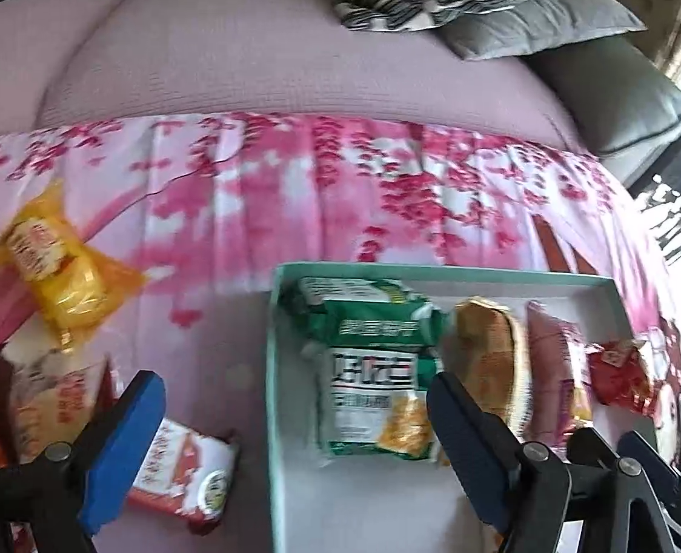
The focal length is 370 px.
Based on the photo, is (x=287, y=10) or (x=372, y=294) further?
(x=287, y=10)

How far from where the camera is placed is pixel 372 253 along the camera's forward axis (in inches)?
9.61

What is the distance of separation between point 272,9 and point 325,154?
282 mm

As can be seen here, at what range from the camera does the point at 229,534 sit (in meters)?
0.14

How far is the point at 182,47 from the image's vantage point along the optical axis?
0.32 meters

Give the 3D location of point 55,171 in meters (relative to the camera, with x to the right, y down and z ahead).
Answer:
(-0.214, -0.082, 0.214)

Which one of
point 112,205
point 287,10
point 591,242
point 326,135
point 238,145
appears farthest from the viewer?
point 287,10

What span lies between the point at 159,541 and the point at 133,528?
1.4 centimetres

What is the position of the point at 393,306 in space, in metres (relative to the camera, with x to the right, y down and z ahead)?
(0.026, 0.014, 0.178)

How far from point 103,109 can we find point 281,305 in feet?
0.88

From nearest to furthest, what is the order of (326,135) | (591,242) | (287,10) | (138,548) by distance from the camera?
(138,548), (326,135), (591,242), (287,10)

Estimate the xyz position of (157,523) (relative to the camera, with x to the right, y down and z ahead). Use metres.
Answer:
(-0.085, 0.123, 0.137)

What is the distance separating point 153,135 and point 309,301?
20.1cm

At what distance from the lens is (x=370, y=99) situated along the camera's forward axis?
1.125 ft

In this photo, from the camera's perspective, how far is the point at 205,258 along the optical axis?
0.21m

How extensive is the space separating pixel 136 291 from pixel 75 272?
0.150ft

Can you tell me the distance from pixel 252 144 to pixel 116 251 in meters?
0.14

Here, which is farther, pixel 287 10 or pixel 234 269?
pixel 287 10

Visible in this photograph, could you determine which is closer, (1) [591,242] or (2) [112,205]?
(2) [112,205]

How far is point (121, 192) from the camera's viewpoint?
221 millimetres

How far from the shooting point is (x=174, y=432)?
0.429 ft

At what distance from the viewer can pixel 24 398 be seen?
5.58 inches

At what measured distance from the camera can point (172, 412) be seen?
0.17 metres
